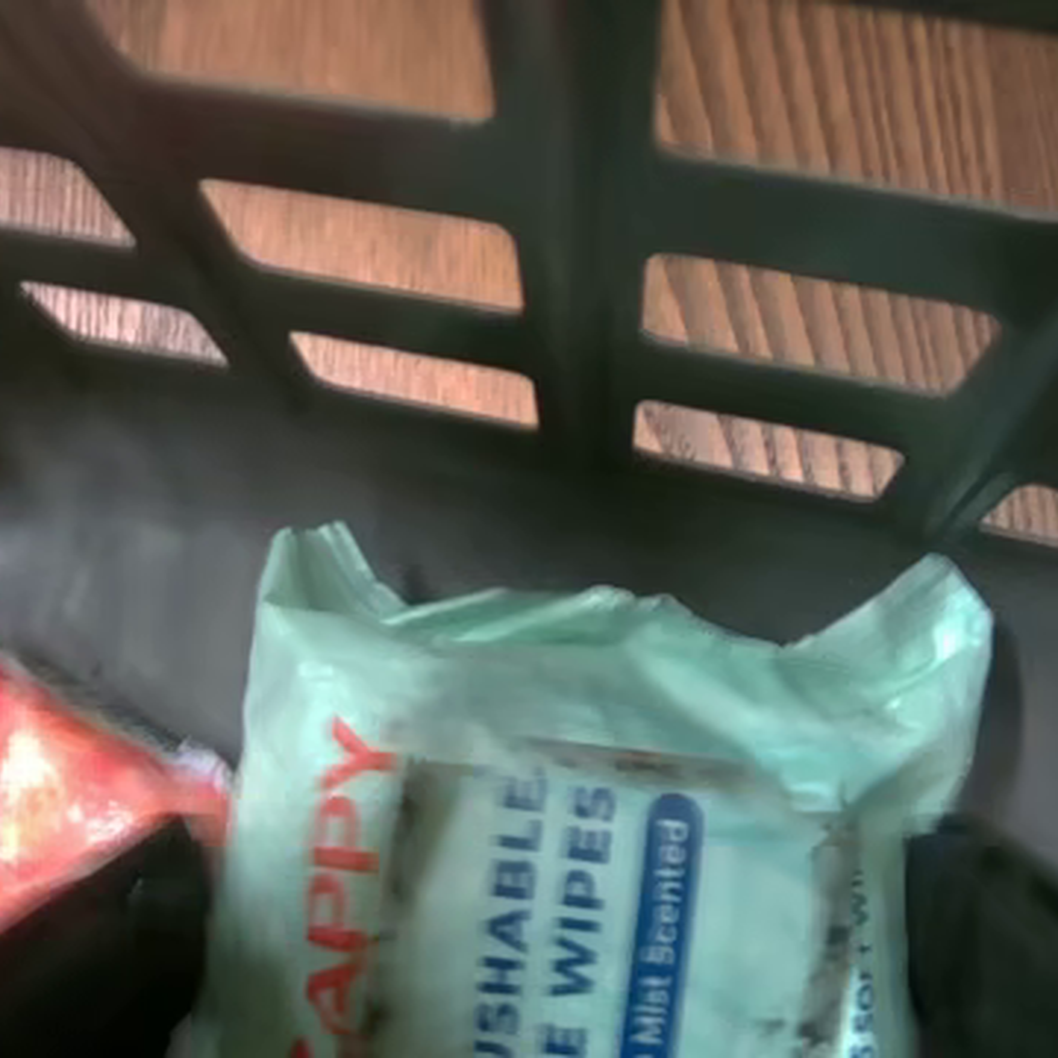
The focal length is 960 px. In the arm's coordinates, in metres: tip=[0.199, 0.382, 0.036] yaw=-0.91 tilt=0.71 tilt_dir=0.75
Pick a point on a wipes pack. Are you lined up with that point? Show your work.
Wipes pack: pixel (583, 794)
Spot straight below the gripper: (559, 868)
Gap right in the image ≈ 0.003 m
Gap up in the image ≈ 0.008 m
Image right, in the arm's axes = (cos(yaw), sin(yaw)) = (cos(-0.91), sin(-0.91)) = (0.614, -0.790)
Image up, in the arm's axes = (-sin(yaw), cos(yaw)) = (0.790, 0.614)
Move = gap right · image right + gap up · image up = 0.003 · (0.614, -0.790) + 0.008 · (0.790, 0.614) = (0.008, 0.003) m
Goal = tip + move = (0.199, 0.382) + (0.008, 0.003) = (0.207, 0.385) m
Length of the move = √(0.008² + 0.003²) = 0.009 m
Lined up (within 0.02 m)? 0.009 < 0.02, so yes
